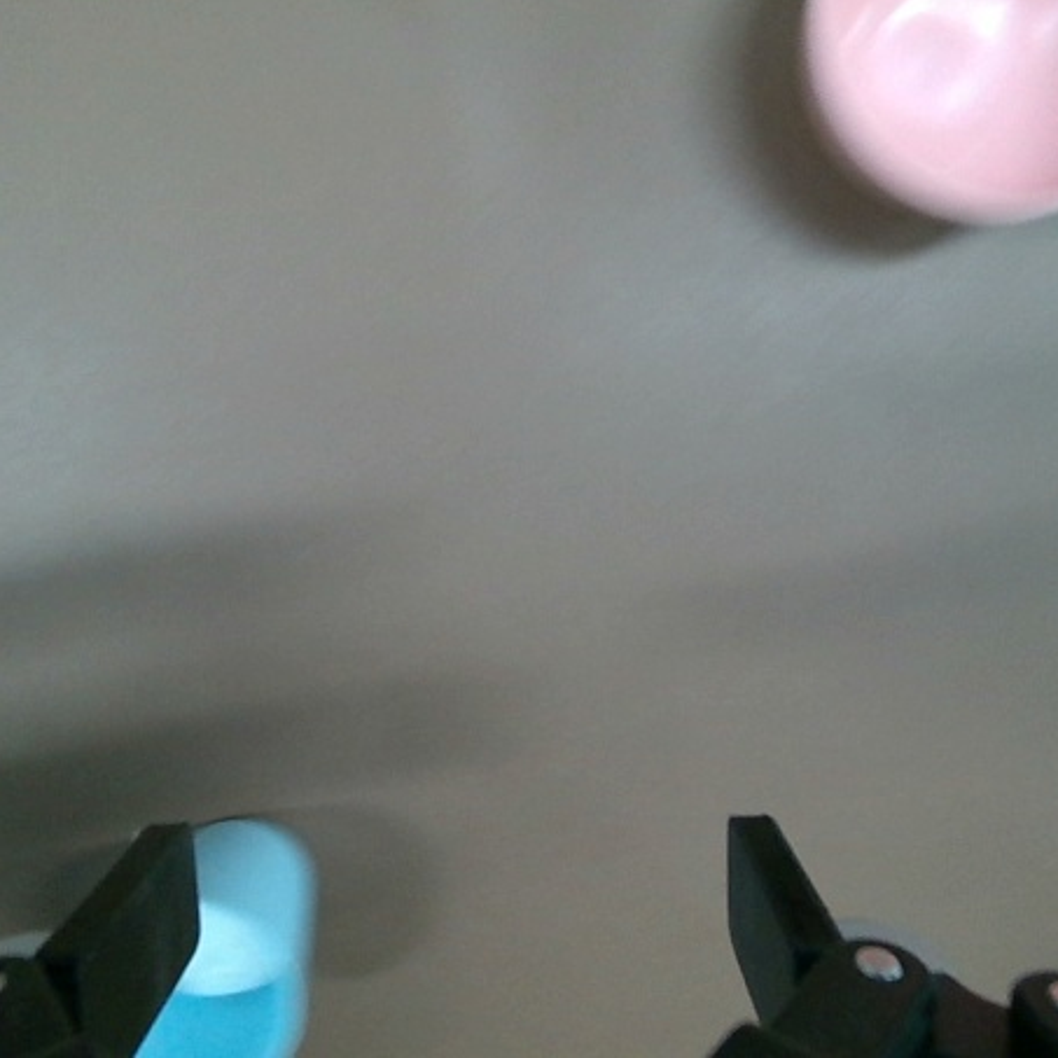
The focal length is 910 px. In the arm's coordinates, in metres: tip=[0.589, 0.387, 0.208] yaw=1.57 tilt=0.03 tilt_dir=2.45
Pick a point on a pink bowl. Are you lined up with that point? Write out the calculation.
Pink bowl: at (991, 75)
Spot straight below the gripper: (487, 599)
Offset right in the picture ~ 0.195 m
Offset up in the picture ~ 0.200 m
Picture right, in the arm's axes = (cos(yaw), sin(yaw)) = (cos(1.57), sin(1.57)) = (0.001, 1.000)
Picture up, in the arm's axes = (-sin(yaw), cos(yaw)) = (-1.000, 0.001)
Move = offset right * picture right + offset up * picture up = 0.195 * (0.001, 1.000) + 0.200 * (-1.000, 0.001) = (-0.200, 0.195) m
Goal = tip + move = (0.589, 0.387) + (-0.200, 0.195) = (0.389, 0.582) m
Distance to move = sqrt((-0.200)**2 + 0.195**2) = 0.279 m
Lined up (within 0.02 m)? 0.279 >= 0.02, so no
